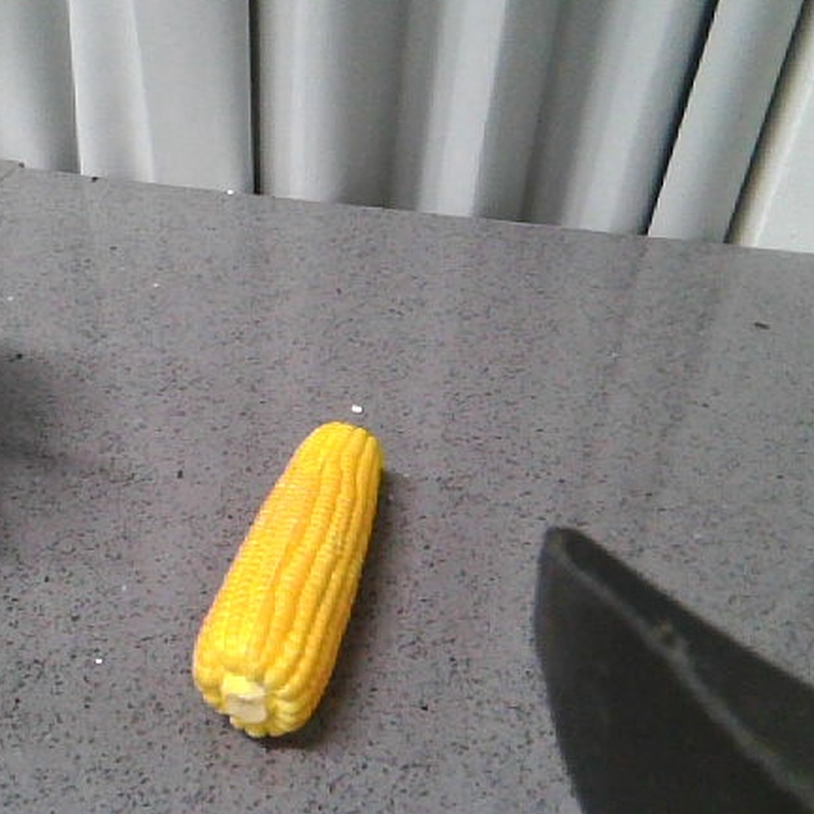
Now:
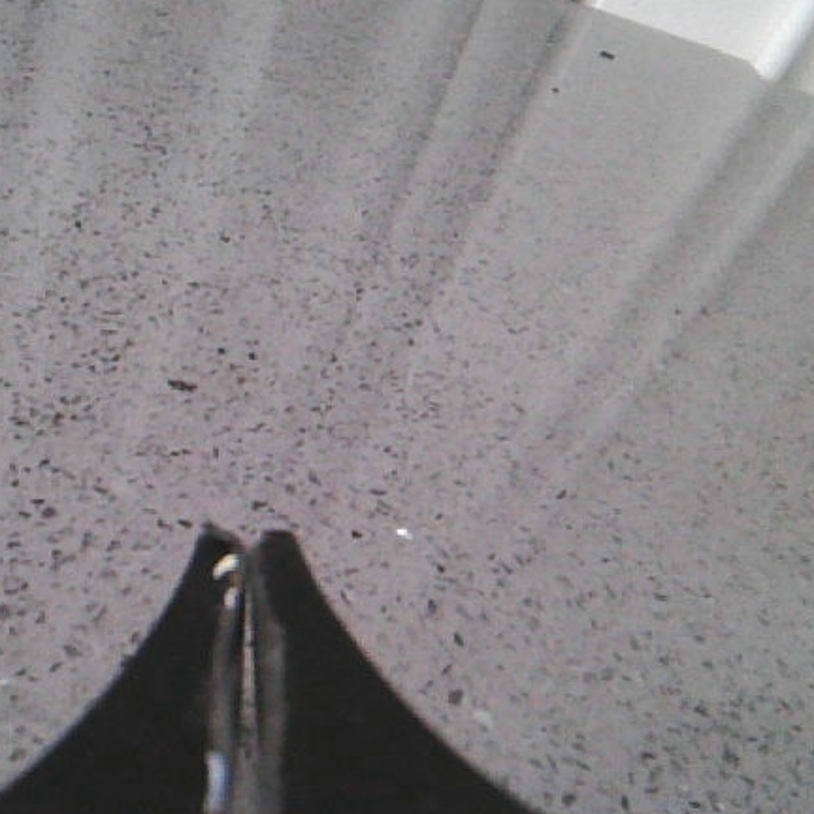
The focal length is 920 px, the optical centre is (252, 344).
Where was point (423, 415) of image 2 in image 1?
out of view
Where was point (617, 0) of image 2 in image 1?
[773, 235]
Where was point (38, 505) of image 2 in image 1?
out of view
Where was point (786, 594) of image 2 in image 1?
out of view
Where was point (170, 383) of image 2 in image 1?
out of view
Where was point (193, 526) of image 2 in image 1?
out of view
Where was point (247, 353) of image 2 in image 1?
out of view
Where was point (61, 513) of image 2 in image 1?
out of view
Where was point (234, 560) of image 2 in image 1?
on the gripper
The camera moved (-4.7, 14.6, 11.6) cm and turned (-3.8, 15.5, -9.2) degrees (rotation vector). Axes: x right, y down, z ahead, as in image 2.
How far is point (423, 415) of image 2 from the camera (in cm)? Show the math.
Match in image 1: out of view, so can't triangulate
Depth ≈ 21.9 cm
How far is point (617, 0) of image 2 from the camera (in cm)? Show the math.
Match in image 1: (773, 235)
Lens distortion: small
Without the rotation = (773, 235) rotated by (3.8, -15.5, 9.2) degrees = (499, 245)
Shift in y = 245 − 0 = 245 px
Pixels from centre = 245 − 344 = -99 px
Depth = (focal length × move down − pixels from centre × move ahead) / shift = (920 × 14.6 − (-99) × 11.6) / 245 = (13432 − (-1148.4)) / 245 = 14580.4 / 245 = 59.5 cm
